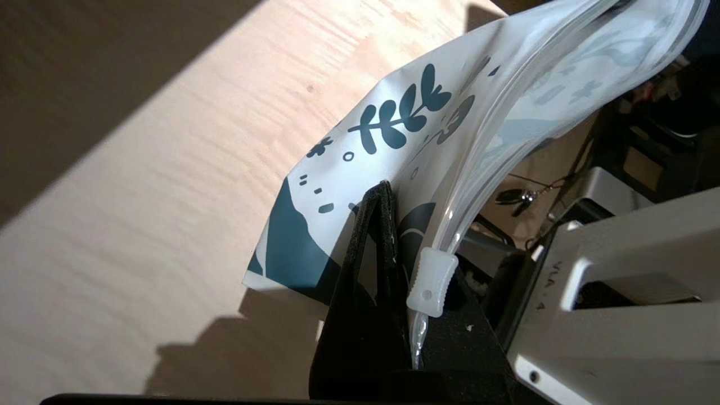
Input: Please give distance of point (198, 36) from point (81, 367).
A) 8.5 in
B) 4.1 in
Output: A)
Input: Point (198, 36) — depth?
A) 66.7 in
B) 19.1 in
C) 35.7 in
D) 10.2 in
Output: D)
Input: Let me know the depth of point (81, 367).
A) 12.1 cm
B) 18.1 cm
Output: B)
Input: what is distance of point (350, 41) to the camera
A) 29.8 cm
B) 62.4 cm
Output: A)
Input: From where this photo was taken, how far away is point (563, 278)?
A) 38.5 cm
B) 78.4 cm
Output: A)
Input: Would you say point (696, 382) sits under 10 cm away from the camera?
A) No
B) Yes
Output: A)
